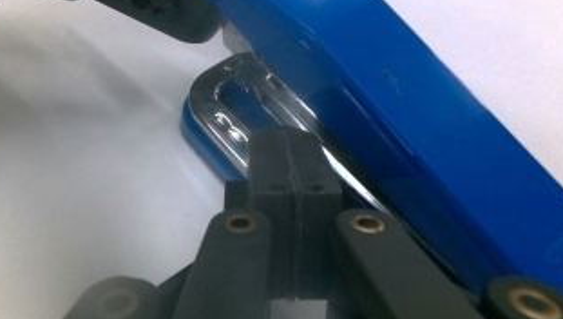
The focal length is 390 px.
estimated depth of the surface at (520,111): 14.6 centimeters
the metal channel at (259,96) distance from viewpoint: 11.6 centimeters
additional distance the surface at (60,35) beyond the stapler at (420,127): 8.3 centimeters
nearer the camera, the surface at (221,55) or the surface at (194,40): the surface at (194,40)
